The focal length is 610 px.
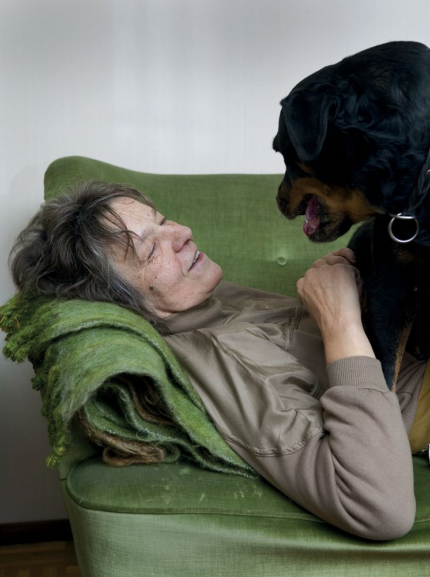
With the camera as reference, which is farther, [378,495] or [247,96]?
[247,96]

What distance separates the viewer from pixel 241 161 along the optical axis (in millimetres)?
2371

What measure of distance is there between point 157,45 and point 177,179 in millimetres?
547

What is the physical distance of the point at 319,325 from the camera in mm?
1281

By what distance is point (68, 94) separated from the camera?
7.07 ft

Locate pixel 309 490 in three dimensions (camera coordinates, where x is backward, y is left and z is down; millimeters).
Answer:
(-1048, -161, 344)

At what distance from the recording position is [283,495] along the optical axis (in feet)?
3.75

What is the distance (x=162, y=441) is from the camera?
3.81ft

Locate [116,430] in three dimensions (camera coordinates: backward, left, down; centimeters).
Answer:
(-114, 18, 26)

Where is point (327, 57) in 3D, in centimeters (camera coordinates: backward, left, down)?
(-233, -43, -88)

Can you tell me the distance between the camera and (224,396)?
1.17 m

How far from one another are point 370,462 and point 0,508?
1670 mm

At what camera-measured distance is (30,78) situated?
2.12 meters

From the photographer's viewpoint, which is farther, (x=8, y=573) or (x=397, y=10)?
(x=397, y=10)

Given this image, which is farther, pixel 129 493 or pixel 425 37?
pixel 425 37

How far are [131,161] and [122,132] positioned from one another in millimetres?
107

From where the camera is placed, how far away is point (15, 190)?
2.16 m

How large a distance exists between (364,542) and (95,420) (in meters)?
0.52

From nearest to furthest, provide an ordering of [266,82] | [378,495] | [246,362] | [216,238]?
1. [378,495]
2. [246,362]
3. [216,238]
4. [266,82]

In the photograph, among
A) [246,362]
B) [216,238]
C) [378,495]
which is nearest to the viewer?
[378,495]

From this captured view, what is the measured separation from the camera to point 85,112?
2.18 meters

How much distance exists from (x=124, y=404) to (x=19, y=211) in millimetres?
1266

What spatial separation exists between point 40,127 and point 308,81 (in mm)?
1234
